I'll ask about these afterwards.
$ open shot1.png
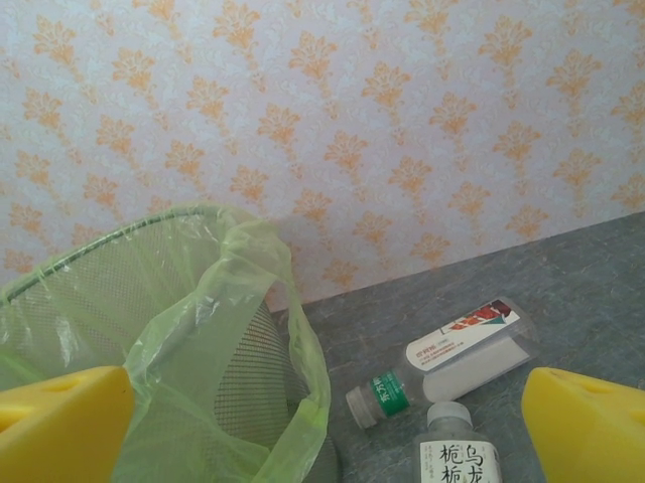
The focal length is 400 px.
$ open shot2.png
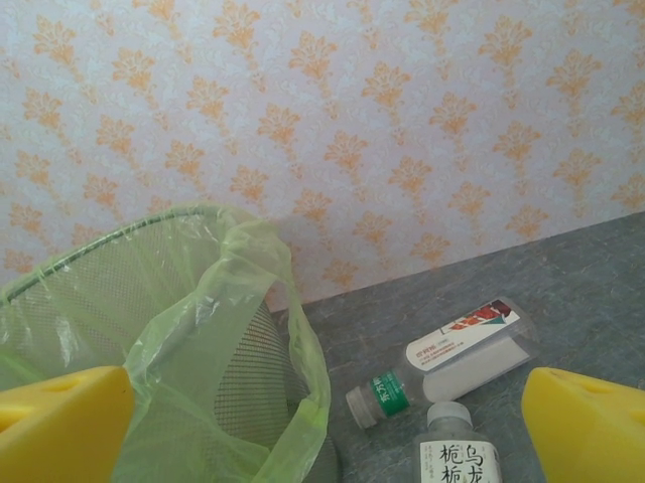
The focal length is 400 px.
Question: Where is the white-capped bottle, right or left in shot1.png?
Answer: right

